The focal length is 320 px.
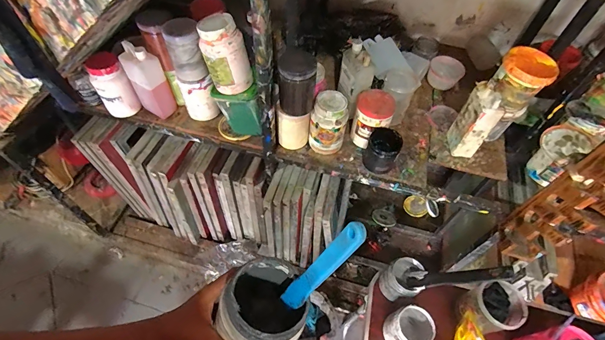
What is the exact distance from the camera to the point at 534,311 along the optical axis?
0.785 metres

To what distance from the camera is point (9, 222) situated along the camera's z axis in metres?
1.508

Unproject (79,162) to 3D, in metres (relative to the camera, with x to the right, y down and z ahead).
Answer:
(-0.981, -0.033, 1.407)

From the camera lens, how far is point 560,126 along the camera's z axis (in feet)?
2.694

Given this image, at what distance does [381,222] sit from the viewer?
1.508 meters

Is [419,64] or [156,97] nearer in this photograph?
[156,97]

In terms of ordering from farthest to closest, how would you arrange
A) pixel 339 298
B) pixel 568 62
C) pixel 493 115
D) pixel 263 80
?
pixel 339 298
pixel 568 62
pixel 493 115
pixel 263 80

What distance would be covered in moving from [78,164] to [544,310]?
174.6 centimetres

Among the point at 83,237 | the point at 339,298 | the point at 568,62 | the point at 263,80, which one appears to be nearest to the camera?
the point at 263,80

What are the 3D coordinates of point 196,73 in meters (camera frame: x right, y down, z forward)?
(-0.277, -0.252, 0.838)

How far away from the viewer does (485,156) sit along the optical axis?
36.90 inches

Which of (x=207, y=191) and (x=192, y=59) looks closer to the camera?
(x=192, y=59)

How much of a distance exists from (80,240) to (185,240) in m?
0.516

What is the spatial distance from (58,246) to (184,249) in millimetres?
616

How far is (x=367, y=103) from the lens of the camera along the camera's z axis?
83.6 centimetres

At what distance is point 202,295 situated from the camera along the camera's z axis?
1.435ft

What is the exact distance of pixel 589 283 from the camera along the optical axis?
4.070 feet

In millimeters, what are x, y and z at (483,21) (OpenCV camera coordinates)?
(637, -521, 1125)

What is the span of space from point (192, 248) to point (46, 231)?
0.729m

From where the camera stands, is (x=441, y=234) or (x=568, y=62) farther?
(x=441, y=234)

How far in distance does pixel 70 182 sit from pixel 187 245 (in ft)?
2.097

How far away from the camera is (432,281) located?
680 millimetres

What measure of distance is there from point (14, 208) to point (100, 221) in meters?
0.418
